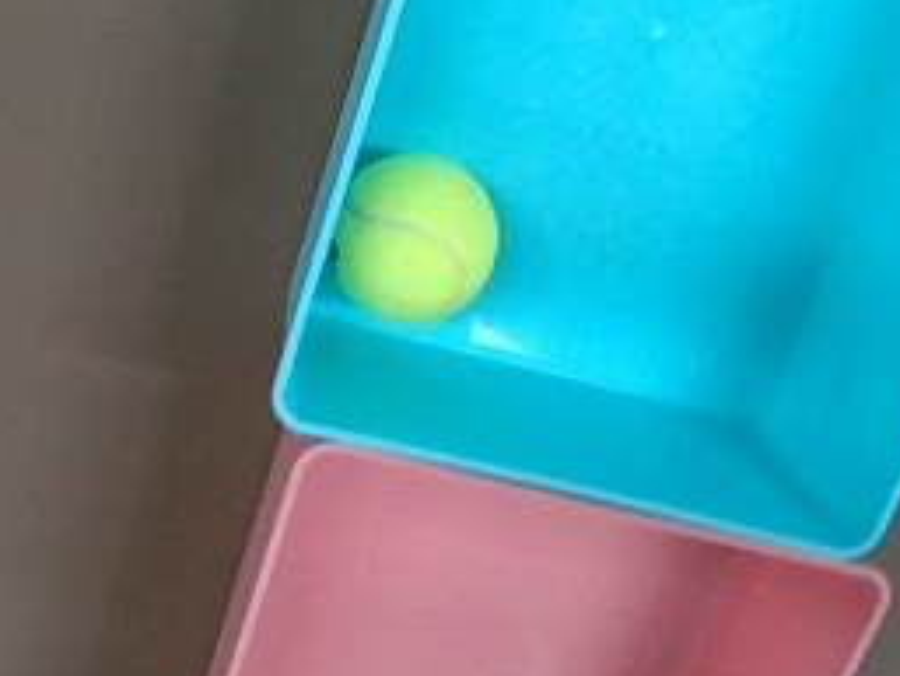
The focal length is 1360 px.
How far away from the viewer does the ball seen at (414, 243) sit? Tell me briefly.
Maybe 50.5 cm.
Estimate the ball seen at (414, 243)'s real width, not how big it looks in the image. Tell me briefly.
Close to 6.3 cm.
